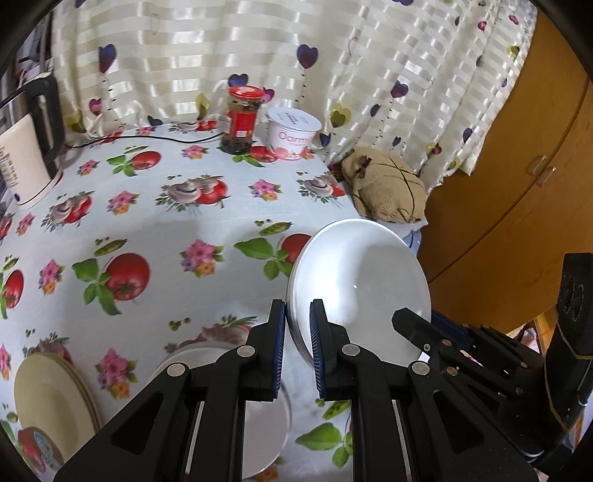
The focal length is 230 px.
does the yogurt tub at <292, 134> exceed 200mm in distance from the camera
Answer in JSON.
Answer: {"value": true}
As seen in the photo, which lies farther from the camera: the red-lidded jar at <243, 119> or the flowered table at <155, 230>? Answer in JSON.
Answer: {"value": "red-lidded jar"}
Need to know if the white bowl at <359, 281> is further from the camera than the spot at <369, 142>. Answer in JSON.
Answer: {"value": false}
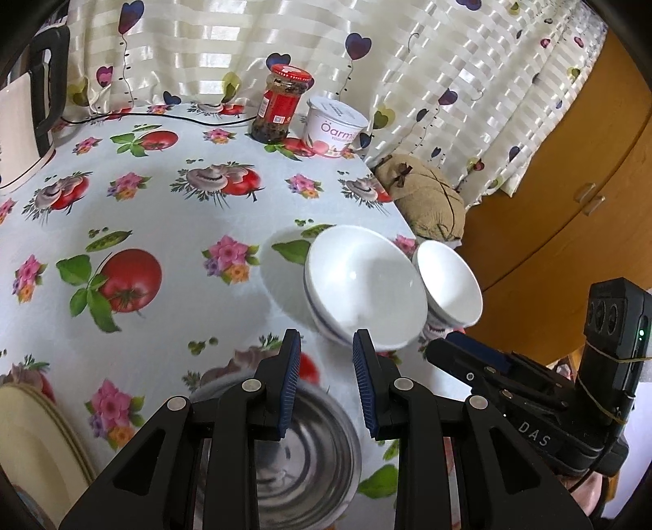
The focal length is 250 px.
does the jar at <280, 104> exceed 200mm in distance from the camera
Answer in JSON.
Answer: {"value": true}
As seen in the photo, which lies farther from the camera: the steel bowl at <301, 460> or the tablecloth at <170, 195>? Answer in JSON.
Answer: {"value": "tablecloth"}
Need to know if the spot at <449, 224> is further from the camera than the spot at <302, 286>. Answer in JSON.
Answer: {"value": true}
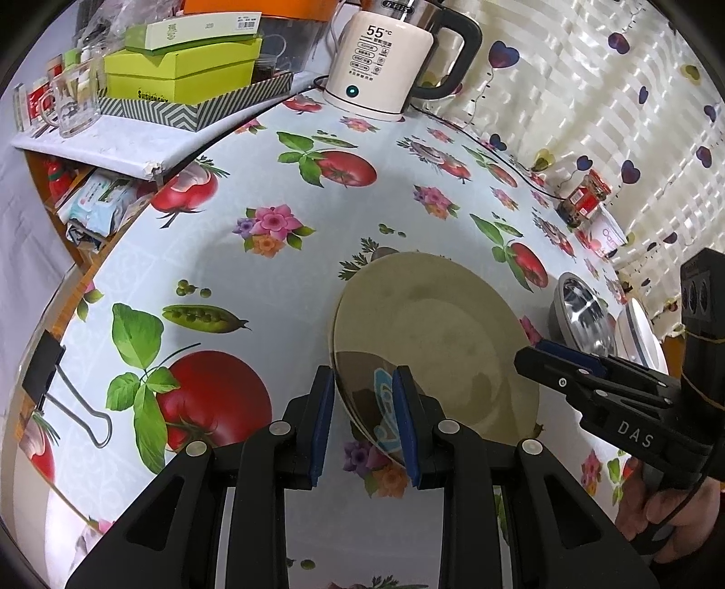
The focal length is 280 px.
does the spot at <258, 363> exceed 70mm in distance from the camera
Answer in JSON.
Answer: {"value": true}
As seen in the photo, which lies farther from the camera: the spot at <415, 402> or the spot at <369, 92>? Answer in JSON.
Answer: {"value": "spot at <369, 92>"}
Need to know if the spot at <442, 269> is further from the camera than the spot at <263, 506>. Answer in JSON.
Answer: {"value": true}
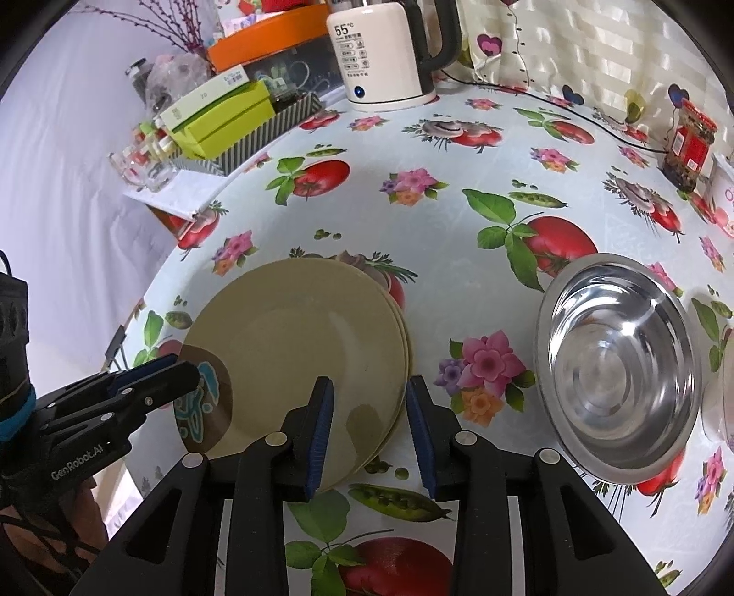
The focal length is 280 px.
does the worktop at <458, 151> exceed 120mm in distance from the camera
Answer in JSON.
Answer: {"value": true}
As seen in the photo, which lies farther from the camera: the spot at <334, 116> or the spot at <233, 414>? Answer in JSON.
Answer: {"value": "spot at <334, 116>"}
